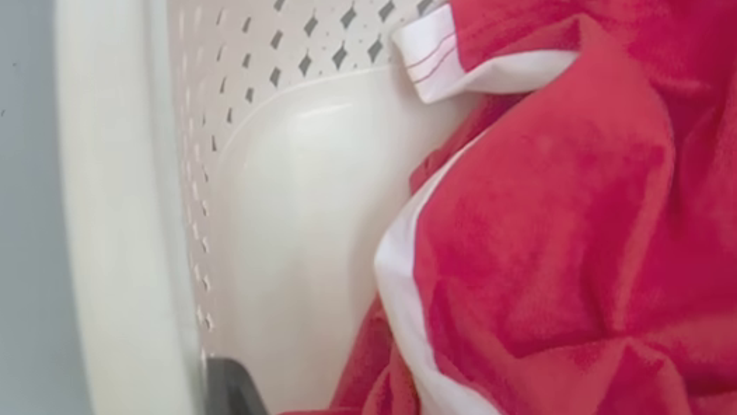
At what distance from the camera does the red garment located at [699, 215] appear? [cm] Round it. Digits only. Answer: 19
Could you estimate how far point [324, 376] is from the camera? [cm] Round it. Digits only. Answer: 22
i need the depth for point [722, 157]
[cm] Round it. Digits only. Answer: 19
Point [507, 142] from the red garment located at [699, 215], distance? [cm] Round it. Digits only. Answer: 5
